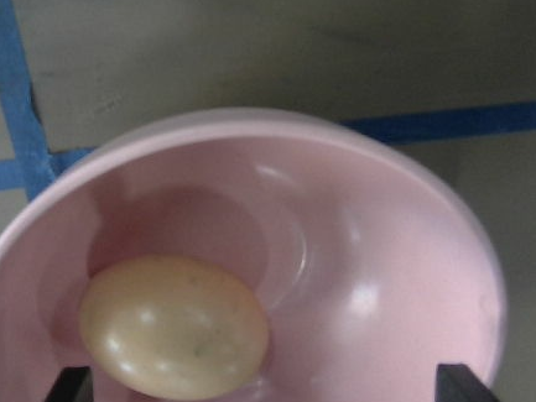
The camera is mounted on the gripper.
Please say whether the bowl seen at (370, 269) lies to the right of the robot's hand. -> Yes.
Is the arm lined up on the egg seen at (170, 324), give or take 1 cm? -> No.
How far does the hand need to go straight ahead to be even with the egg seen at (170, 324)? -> Roughly 0.8 cm.
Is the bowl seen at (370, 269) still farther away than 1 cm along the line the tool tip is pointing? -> Yes.
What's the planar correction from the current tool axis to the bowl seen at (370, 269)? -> Right 3.6 cm and up 2.6 cm.
